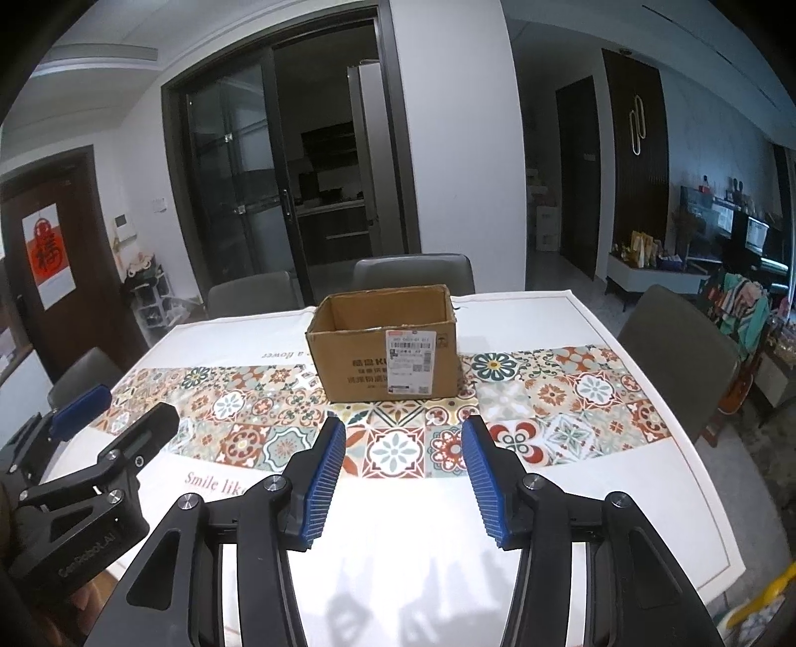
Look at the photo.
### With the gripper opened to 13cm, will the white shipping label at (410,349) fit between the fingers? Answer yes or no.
Yes.

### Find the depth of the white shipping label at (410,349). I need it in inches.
18.2in.

